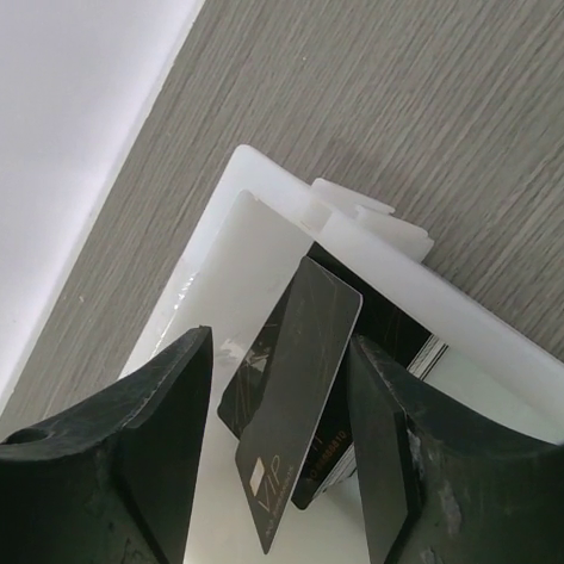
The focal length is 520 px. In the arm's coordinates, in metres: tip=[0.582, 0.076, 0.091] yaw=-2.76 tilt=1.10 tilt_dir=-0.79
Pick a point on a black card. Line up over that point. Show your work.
Black card: at (324, 301)
Going straight down, the gripper lands at: (331, 344)
Offset right in the picture ≈ -0.002 m
Offset up in the picture ≈ 0.015 m
Picture right, in the arm's axes = (cos(yaw), sin(yaw)) = (cos(-2.76), sin(-2.76)) = (-0.928, -0.372)
Picture up, in the arm's axes = (-sin(yaw), cos(yaw)) = (0.372, -0.928)
Move = offset right × picture right + offset up × picture up = -0.002 × (-0.928, -0.372) + 0.015 × (0.372, -0.928) = (0.007, -0.013) m
Goal = tip + move = (0.582, 0.076) + (0.007, -0.013) = (0.589, 0.063) m
Distance to move = √(0.007² + (-0.013)²) = 0.015 m
Lined up before moving (within 0.02 m)? 0.015 < 0.02, so yes
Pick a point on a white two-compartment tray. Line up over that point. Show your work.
White two-compartment tray: at (265, 241)
Going straight down, the gripper lands at: (331, 344)
Offset right in the picture ≈ -0.010 m
Offset up in the picture ≈ 0.033 m
Picture right, in the arm's axes = (cos(yaw), sin(yaw)) = (cos(-2.76), sin(-2.76)) = (-0.928, -0.372)
Picture up, in the arm's axes = (-sin(yaw), cos(yaw)) = (0.372, -0.928)
Move = offset right × picture right + offset up × picture up = -0.010 × (-0.928, -0.372) + 0.033 × (0.372, -0.928) = (0.022, -0.027) m
Goal = tip + move = (0.582, 0.076) + (0.022, -0.027) = (0.604, 0.049) m
Distance to move = √(0.022² + (-0.027)²) = 0.035 m
Lined up before moving (within 0.02 m)? 0.035 ≥ 0.02, so no
